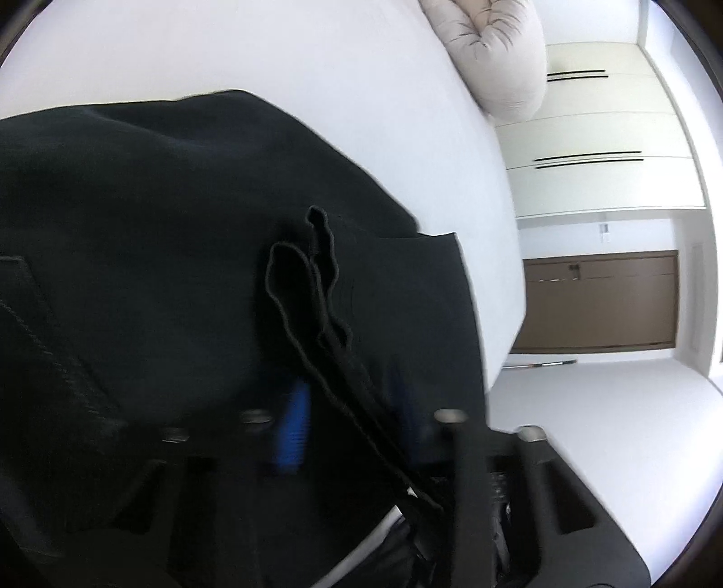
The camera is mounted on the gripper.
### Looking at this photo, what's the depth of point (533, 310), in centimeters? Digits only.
202.2

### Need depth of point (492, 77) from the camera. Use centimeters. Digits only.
68.7

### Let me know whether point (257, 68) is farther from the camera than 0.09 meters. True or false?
True.

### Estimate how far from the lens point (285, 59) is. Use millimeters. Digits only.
201

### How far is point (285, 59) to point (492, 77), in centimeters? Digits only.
91.2

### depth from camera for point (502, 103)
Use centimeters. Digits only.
83.0

